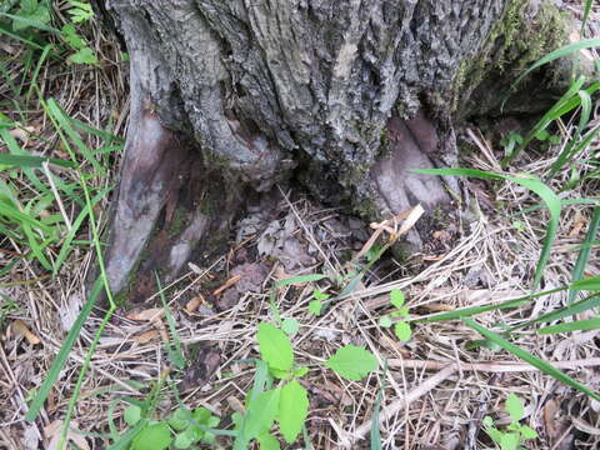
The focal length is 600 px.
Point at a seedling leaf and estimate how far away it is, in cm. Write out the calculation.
Position in the image: (293, 410)
Opposite edges: (289, 443), (295, 380)
Size in the image = √((295 - 289)² + (443 - 380)²) = 63 px
Physical size ≈ 4.0 cm
Depth = focal length · physical size / size in the image = 600 · 4.0 / 63 = 38.1 cm
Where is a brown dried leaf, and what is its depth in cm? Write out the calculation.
Position in the image: (203, 368)
Opposite edges: (186, 388), (216, 350)
Size in the image = √((216 - 186)² + (388 - 350)²) = 48 px
Physical size ≈ 3.7 cm
Depth = focal length · physical size / size in the image = 600 · 3.7 / 48 = 46.2 cm
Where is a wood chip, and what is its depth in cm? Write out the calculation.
Position in the image: (146, 314)
Opposite edges: (125, 316), (164, 311)
Size in the image = √((164 - 125)² + (316 - 311)²) = 39 px
Physical size ≈ 3.2 cm
Depth = focal length · physical size / size in the image = 600 · 3.2 / 39 = 49.2 cm
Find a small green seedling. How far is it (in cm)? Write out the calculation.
Position in the image: (398, 316)
Opposite edges: (394, 289), (401, 340)
Size in the image = √((401 - 394)² + (340 - 289)²) = 51 px
Physical size ≈ 4.0 cm
Depth = focal length · physical size / size in the image = 600 · 4.0 / 51 = 47.1 cm
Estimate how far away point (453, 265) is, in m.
0.486
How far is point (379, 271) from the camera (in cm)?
50.5
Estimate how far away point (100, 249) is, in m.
0.499
